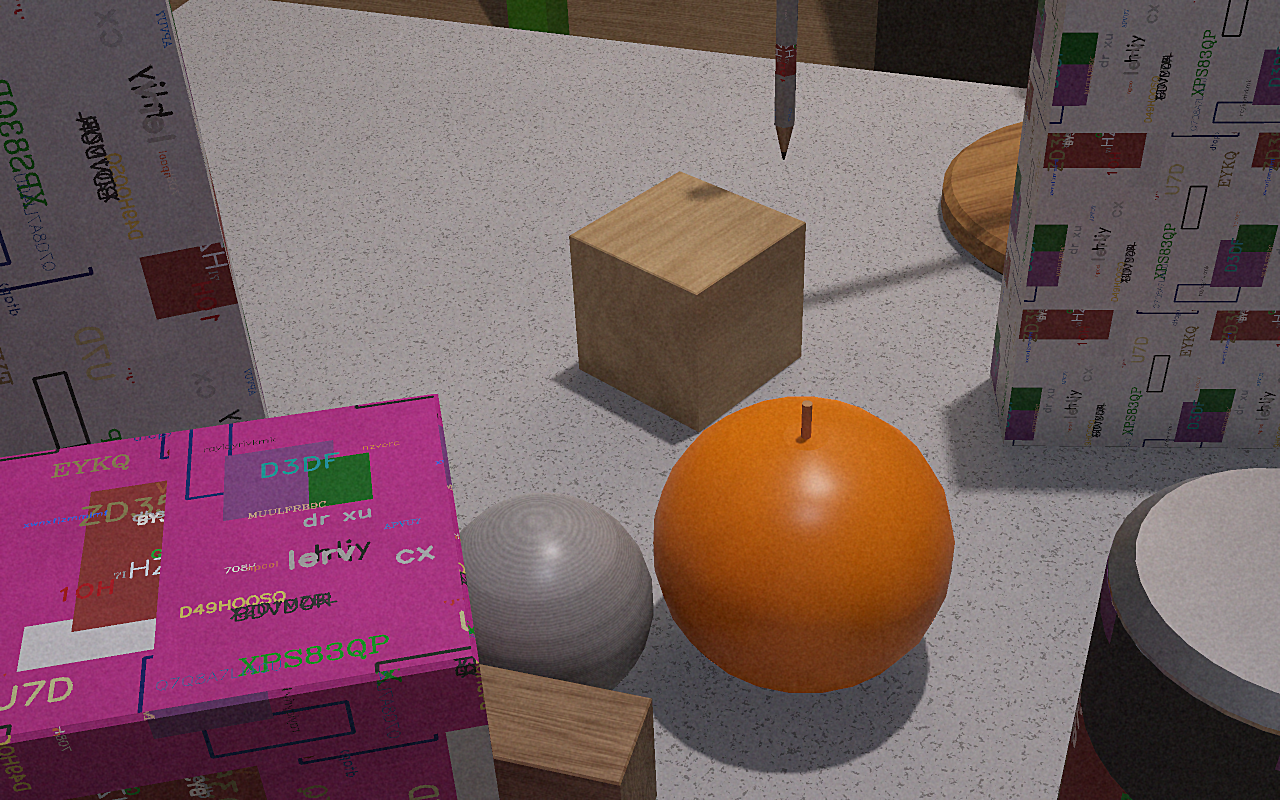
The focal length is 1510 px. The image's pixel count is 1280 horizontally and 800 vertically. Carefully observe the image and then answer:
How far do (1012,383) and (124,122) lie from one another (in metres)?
0.27

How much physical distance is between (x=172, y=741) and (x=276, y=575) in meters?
0.03

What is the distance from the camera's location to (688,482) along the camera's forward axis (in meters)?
0.38

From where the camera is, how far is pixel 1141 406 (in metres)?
0.46

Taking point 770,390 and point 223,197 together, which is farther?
point 223,197

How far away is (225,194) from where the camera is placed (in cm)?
62.4

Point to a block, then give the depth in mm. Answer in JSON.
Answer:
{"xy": [688, 297], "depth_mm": 459}

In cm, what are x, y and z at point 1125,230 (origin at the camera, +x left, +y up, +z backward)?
(-13.7, 4.8, -42.7)

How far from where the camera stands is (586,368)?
515 mm

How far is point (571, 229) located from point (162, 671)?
39.7 centimetres

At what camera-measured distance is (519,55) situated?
0.72 meters

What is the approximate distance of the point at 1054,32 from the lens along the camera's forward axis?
15.83 inches

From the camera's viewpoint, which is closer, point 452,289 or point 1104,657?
point 1104,657

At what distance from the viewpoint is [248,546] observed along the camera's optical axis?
0.759 feet

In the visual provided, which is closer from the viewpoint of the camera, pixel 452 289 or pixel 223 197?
pixel 452 289

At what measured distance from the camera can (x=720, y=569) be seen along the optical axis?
0.36 m

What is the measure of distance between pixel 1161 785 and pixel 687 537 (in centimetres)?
14.0

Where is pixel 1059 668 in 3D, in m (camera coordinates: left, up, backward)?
(-0.112, -0.072, -0.403)
